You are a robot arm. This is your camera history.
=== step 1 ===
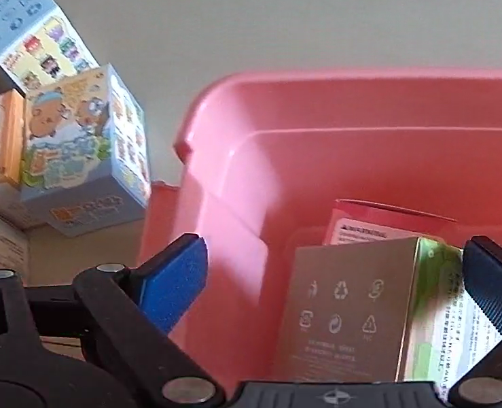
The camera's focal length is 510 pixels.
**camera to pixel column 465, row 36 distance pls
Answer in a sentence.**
The camera sees pixel column 465, row 36 at a depth of 15.1 in.

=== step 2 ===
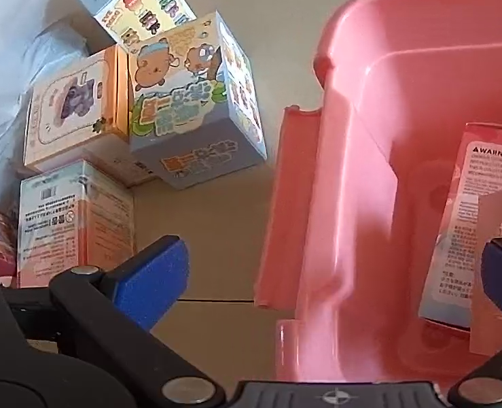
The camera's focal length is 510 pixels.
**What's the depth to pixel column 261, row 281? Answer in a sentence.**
The camera sees pixel column 261, row 281 at a depth of 8.4 in.

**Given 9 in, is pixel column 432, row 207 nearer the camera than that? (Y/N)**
N.

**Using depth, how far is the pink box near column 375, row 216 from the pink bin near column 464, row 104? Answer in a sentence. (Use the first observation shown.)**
The real-world distance between the pink box near column 375, row 216 and the pink bin near column 464, row 104 is approximately 3.3 in.

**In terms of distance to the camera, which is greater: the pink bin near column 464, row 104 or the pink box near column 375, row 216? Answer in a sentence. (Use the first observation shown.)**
Between the pink bin near column 464, row 104 and the pink box near column 375, row 216, the object deeper in the scene is the pink box.

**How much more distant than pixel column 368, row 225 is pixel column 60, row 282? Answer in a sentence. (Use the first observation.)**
Compared with pixel column 368, row 225, pixel column 60, row 282 is farther from the lens by 4.6 in.

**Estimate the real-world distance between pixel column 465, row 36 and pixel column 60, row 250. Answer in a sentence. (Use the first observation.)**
distance from pixel column 465, row 36 to pixel column 60, row 250 is roughly 15.1 in

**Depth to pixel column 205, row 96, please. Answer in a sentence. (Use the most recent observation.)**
Relative to the camera, pixel column 205, row 96 sits at a depth of 13.0 in.

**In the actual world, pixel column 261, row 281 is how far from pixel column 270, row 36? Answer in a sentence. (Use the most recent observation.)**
The distance from pixel column 261, row 281 to pixel column 270, row 36 is 10.7 in.

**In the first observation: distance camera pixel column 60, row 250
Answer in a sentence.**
As far as I can tell, pixel column 60, row 250 is 15.5 in from the camera.

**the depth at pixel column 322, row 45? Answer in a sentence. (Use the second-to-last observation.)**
Seen from the camera, pixel column 322, row 45 lies at a depth of 16.2 in.

